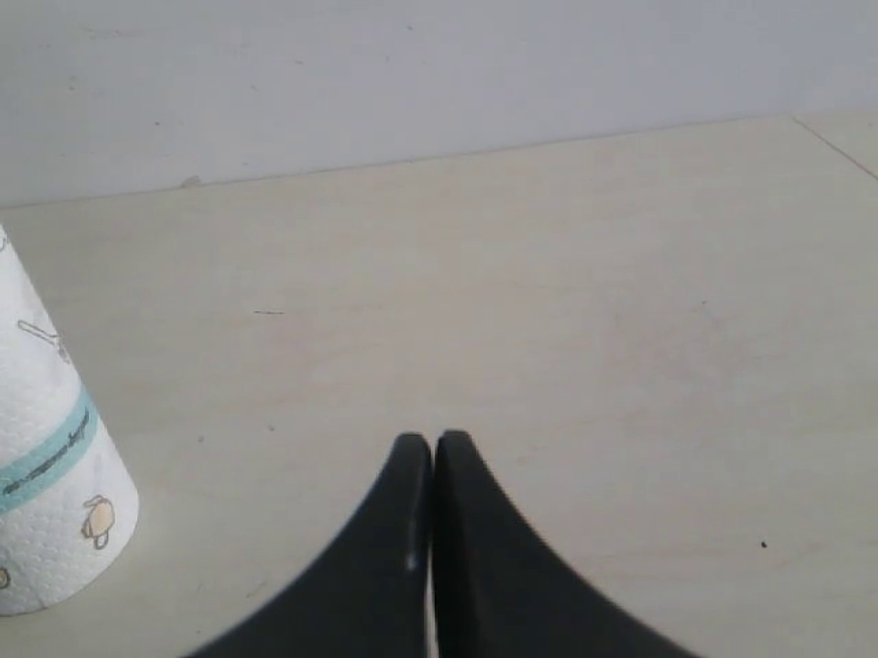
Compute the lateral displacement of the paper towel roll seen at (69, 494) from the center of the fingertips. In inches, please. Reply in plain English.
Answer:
The TCP must translate sideways to align with the paper towel roll seen at (69, 494), by 6.2 in to the left.
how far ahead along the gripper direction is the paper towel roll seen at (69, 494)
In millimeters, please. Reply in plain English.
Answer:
The approach-axis offset between the TCP and the paper towel roll seen at (69, 494) is 147 mm.
